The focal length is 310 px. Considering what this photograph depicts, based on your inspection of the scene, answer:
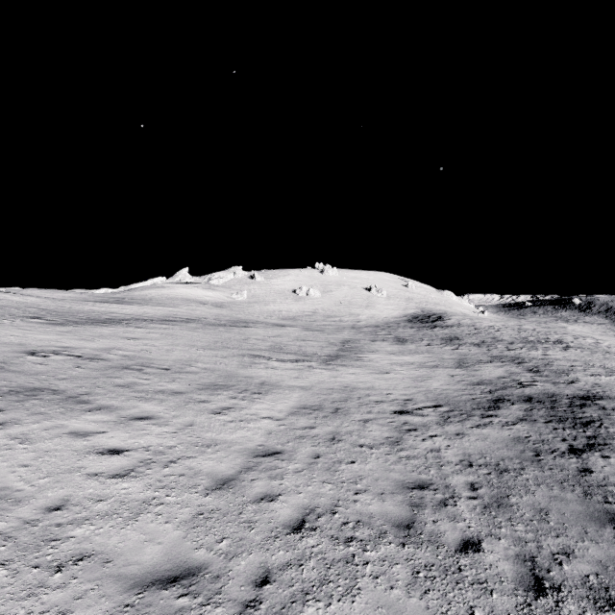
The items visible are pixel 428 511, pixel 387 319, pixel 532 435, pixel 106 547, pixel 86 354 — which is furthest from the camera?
pixel 387 319

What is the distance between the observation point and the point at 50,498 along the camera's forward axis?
5.97 metres

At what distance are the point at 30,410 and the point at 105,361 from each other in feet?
18.4

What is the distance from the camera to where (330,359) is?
75.9 feet

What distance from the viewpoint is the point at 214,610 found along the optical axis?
14.1ft

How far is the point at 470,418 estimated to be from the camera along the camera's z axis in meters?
13.0

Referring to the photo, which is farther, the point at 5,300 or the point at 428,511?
the point at 5,300

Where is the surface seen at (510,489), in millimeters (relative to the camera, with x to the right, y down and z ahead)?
(5210, 4668, 7883)

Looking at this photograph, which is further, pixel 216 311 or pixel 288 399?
pixel 216 311

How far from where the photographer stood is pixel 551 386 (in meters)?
18.5

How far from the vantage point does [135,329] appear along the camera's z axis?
23438 millimetres

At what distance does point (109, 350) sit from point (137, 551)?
13.8 metres

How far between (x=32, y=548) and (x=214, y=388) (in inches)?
332

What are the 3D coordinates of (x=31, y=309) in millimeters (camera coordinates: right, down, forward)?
(-23710, 206, 26391)

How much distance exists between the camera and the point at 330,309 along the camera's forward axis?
75.6 m

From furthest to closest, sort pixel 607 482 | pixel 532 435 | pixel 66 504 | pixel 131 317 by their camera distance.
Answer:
pixel 131 317, pixel 532 435, pixel 607 482, pixel 66 504

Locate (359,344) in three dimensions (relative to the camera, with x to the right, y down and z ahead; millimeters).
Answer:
(5546, 3918, 32562)

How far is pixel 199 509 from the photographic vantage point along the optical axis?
20.6ft

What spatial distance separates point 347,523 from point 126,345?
1649 centimetres

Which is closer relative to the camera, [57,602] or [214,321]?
[57,602]

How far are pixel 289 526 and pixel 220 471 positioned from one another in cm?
244

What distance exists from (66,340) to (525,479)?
21332 mm

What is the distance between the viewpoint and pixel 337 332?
144 ft
